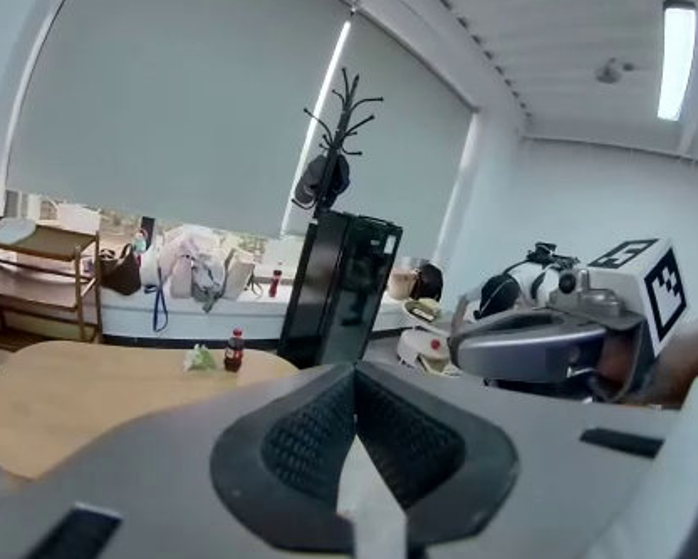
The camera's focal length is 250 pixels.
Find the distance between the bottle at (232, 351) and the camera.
Its depth is about 80 cm.
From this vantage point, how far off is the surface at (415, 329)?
Approximately 225 cm.
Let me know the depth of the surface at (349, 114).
Its depth is about 107 cm.
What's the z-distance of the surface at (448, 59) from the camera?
That's 162 cm.
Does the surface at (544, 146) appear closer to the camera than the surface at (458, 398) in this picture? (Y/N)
N
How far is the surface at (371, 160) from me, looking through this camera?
The depth is 179 cm.
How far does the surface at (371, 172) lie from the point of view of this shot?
That's 183 cm.
